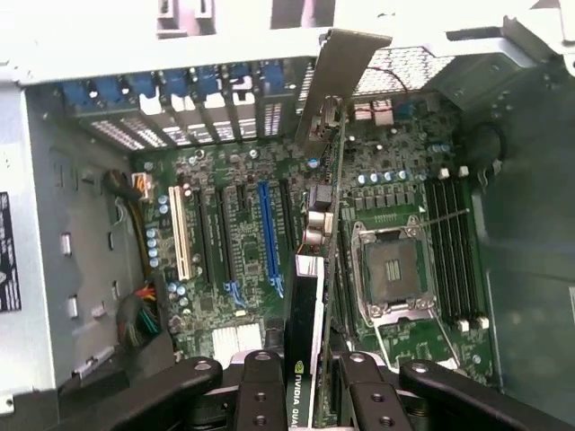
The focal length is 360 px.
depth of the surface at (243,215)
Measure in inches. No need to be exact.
13in.
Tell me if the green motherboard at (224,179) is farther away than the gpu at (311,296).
Yes
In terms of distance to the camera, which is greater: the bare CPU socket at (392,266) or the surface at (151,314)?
The bare CPU socket at (392,266) is further.
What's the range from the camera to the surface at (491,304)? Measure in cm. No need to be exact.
Its depth is about 34cm.
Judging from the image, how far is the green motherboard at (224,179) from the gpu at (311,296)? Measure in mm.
Looks like 235mm.
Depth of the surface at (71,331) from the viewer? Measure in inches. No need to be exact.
Around 8in.
